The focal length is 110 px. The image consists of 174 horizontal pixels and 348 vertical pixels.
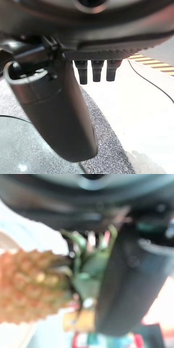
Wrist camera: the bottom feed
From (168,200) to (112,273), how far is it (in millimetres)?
39

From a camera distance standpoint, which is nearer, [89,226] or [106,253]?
[89,226]

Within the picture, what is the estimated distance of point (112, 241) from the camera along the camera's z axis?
0.065 meters

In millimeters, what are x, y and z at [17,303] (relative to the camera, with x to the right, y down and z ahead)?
(-64, 39, 103)

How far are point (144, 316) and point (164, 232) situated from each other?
55 millimetres

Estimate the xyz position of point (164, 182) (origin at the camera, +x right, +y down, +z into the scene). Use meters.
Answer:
(0.027, -0.027, 0.038)

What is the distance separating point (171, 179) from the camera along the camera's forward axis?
36mm

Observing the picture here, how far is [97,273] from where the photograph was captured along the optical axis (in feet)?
0.293

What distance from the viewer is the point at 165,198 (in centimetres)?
4.0

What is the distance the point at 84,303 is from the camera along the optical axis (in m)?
0.101

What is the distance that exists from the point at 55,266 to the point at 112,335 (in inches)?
3.10

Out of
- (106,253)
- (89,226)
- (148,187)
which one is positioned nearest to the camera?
(148,187)

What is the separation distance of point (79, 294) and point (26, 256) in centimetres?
6.1

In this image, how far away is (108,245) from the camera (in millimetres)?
95

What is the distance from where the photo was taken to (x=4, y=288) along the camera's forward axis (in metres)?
0.101

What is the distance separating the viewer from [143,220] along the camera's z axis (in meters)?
0.052

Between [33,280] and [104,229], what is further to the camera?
[33,280]

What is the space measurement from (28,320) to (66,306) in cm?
4.1

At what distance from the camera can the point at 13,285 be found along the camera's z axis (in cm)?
10.1

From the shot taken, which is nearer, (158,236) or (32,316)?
(158,236)

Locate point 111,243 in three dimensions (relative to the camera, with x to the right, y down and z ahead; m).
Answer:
(0.015, -0.011, 0.069)

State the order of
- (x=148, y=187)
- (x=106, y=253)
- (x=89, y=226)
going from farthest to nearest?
1. (x=106, y=253)
2. (x=89, y=226)
3. (x=148, y=187)
